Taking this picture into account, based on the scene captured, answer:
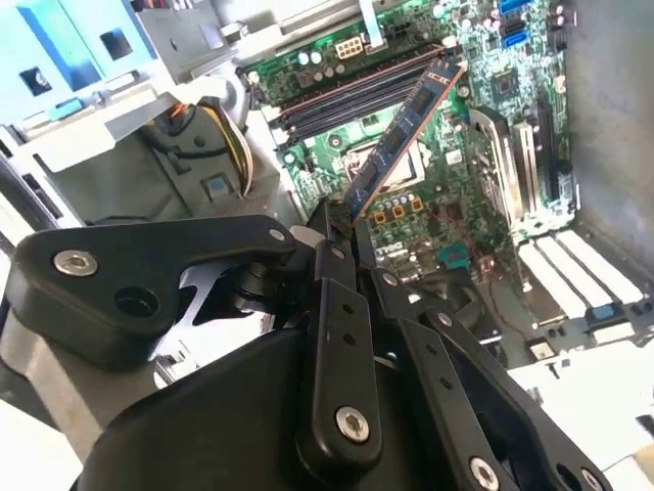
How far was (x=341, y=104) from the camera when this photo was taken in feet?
1.090

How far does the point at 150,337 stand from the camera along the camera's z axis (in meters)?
0.066

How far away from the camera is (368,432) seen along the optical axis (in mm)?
62

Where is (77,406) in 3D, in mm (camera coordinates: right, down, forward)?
(-38, 25, 61)

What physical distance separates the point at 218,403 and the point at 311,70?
30.7 centimetres

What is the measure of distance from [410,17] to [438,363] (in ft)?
0.986

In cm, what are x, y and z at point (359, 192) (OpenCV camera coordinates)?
(1.3, -2.0, 15.5)

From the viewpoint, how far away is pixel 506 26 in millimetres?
309

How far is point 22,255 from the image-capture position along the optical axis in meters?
0.065

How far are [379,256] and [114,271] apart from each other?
14.06 inches

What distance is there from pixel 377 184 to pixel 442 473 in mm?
103

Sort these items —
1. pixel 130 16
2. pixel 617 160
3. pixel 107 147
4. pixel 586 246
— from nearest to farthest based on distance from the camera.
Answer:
1. pixel 130 16
2. pixel 107 147
3. pixel 617 160
4. pixel 586 246

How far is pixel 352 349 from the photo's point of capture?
0.258 feet

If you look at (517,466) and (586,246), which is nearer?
(517,466)

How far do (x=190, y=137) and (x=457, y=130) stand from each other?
234mm

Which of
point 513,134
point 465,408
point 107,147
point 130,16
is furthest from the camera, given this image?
point 513,134

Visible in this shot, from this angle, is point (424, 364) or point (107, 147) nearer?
point (424, 364)

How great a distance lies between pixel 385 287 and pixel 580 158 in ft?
1.075

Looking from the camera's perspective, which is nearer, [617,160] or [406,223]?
[617,160]

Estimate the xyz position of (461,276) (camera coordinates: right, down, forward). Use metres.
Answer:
(0.118, 0.028, 0.352)

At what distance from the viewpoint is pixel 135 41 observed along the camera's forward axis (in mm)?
174

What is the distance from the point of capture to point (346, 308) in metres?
0.092

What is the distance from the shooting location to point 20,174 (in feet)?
0.681
